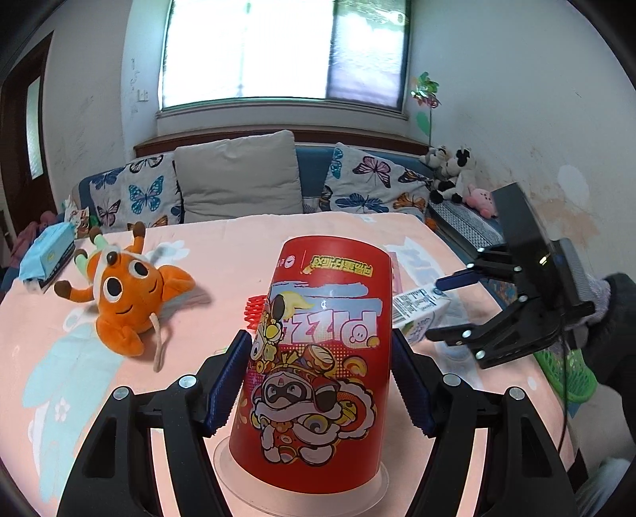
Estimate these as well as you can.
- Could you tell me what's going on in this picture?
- A gripper is reaching over a cloth-covered table towards a red container with a cartoon character on it, with a plush toy nearby, a second gripper on the right, and a sofa with cushions under a window behind.
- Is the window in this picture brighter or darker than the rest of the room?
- Much brighter
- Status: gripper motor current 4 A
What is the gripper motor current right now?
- The gripper motor current is 4 A.
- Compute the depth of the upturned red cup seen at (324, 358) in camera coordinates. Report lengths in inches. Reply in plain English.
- It's roughly 3.5 in from the lens.
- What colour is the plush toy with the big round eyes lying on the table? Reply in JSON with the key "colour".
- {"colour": "orange"}
